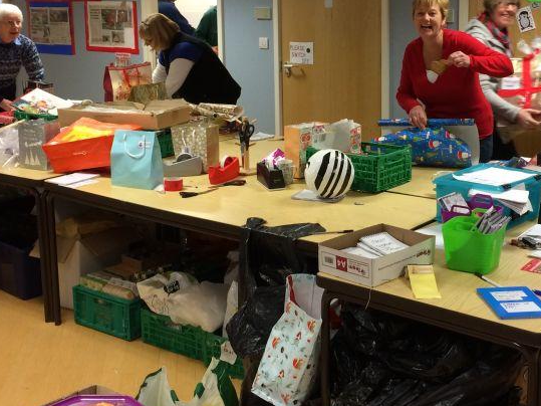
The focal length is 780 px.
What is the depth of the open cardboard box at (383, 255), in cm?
221.1
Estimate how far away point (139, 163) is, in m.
3.367
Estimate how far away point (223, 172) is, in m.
3.364
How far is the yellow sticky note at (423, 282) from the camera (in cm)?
214.3
